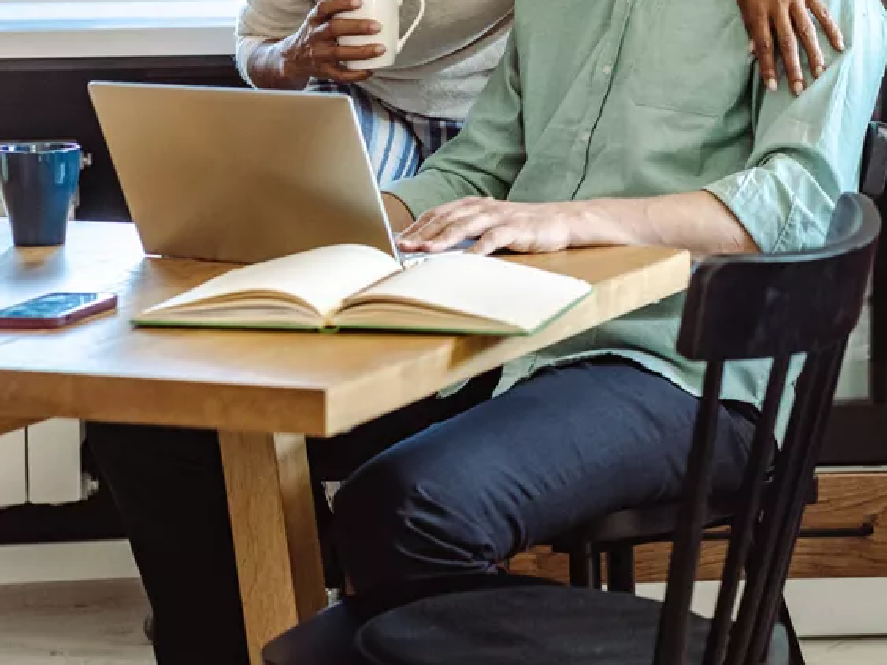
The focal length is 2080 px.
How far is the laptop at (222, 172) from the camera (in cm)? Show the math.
Opposite edges: (91, 84), (392, 253)
Physical size ≈ 30.5 cm
Size in the image = √((392 − 91)² + (253 − 84)²) = 345 px
Depth = focal length × physical size ÷ size in the image = 2080 × 30.5 ÷ 345 = 183.9 cm
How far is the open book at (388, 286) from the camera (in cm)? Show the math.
Opposite edges: (198, 286), (587, 294)
Physical size ≈ 30.3 cm
Size in the image = √((587 − 198)² + (294 − 286)²) = 389 px
Depth = focal length × physical size ÷ size in the image = 2080 × 30.3 ÷ 389 = 162.0 cm
